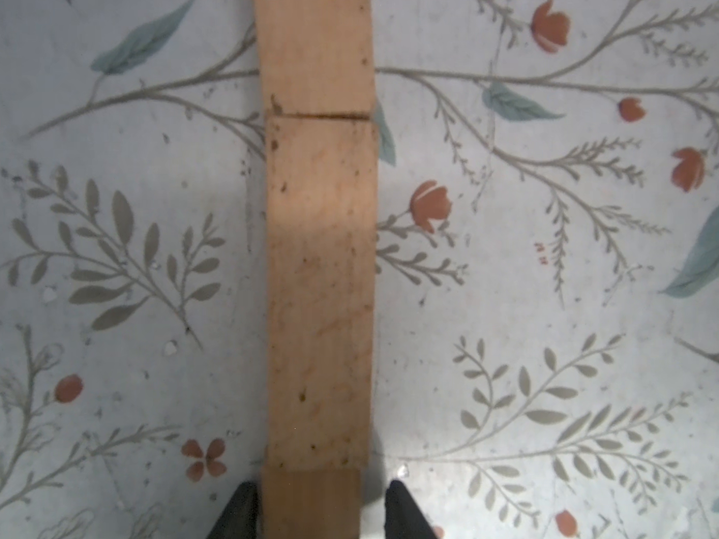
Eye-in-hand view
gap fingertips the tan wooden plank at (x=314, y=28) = 0.106 meters.
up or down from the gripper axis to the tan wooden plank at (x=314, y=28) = Up.
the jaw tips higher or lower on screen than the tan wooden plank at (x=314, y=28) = Lower.
